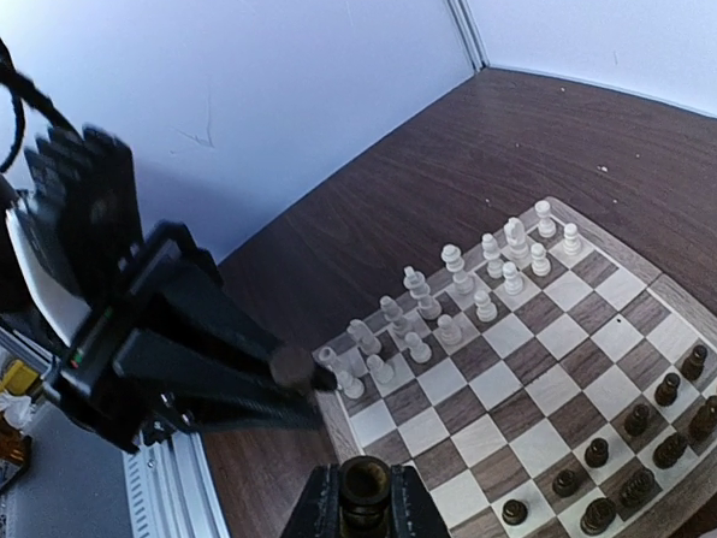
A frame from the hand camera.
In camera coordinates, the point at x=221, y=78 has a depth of 55.0 centimeters.
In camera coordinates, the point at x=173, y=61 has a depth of 50.4 centimeters.
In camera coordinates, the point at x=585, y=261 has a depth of 30.0 centimeters.
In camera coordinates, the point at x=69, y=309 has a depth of 13.1 centimeters.
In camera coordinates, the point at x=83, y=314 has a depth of 14.2 centimeters.
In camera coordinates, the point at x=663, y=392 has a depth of 19.7 centimeters.
